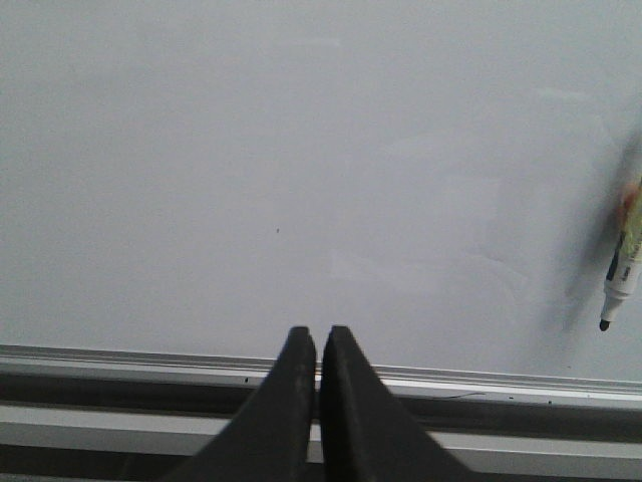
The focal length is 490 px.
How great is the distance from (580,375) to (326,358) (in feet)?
0.908

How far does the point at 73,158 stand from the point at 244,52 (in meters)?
0.107

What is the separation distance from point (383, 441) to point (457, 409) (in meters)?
0.278

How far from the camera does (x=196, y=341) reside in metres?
0.300

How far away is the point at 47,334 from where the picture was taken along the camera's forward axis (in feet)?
0.972

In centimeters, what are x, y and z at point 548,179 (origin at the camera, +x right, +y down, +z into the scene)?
(12.3, -2.3, 27.0)

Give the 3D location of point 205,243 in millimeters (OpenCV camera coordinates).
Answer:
(-66, 13, 279)

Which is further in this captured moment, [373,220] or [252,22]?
[373,220]

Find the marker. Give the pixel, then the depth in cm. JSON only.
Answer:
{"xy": [620, 276], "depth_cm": 26.5}

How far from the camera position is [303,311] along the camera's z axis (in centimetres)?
29.4

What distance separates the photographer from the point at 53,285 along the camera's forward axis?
0.287 m

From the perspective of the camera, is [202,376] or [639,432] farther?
[639,432]

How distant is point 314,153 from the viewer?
263 millimetres

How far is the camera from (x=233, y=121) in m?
0.257

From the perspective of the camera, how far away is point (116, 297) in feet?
0.950

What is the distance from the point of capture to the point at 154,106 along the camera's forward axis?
0.835ft

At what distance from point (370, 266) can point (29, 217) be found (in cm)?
19.1

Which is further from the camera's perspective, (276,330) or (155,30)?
(276,330)
